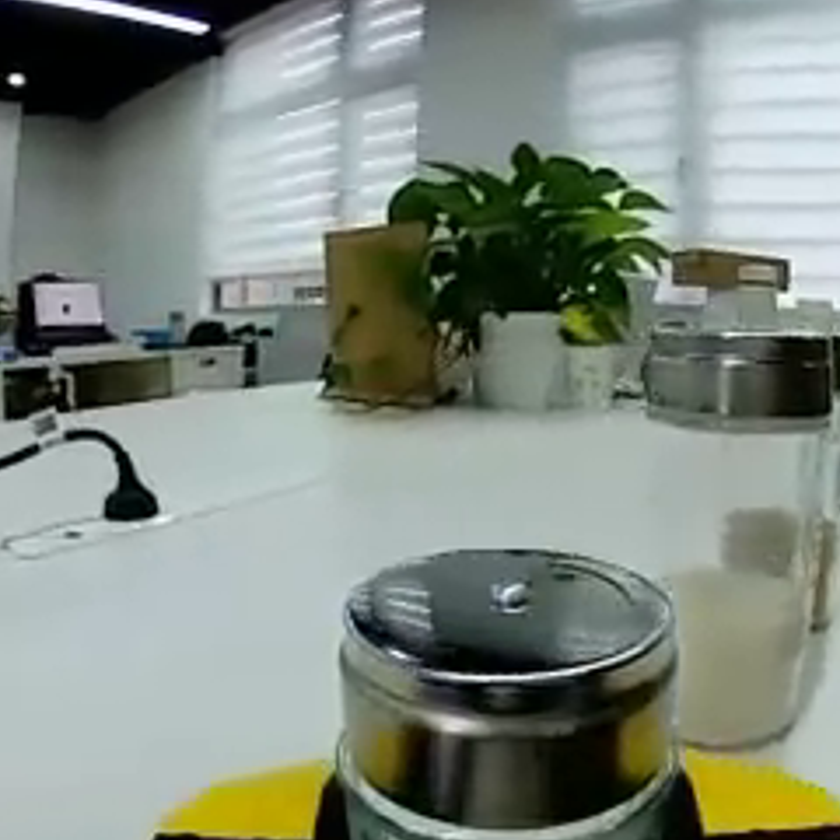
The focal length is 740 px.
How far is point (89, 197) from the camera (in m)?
4.628
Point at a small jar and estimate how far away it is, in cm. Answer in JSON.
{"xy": [743, 397], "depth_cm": 18.1}
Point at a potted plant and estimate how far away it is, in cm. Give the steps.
Position in the image: (533, 243)
Endpoints: (442, 332), (606, 169)
Span in pixels = √((606 − 442)² + (332 − 169)²) = 231 px
Real span ≈ 31.3 cm
Depth = focal length × real span ÷ span in pixels = 740 × 31.3 ÷ 231 = 100.3 cm
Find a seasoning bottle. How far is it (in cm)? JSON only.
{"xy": [509, 750], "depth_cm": 7.7}
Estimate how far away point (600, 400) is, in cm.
99.3
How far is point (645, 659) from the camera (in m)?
0.084
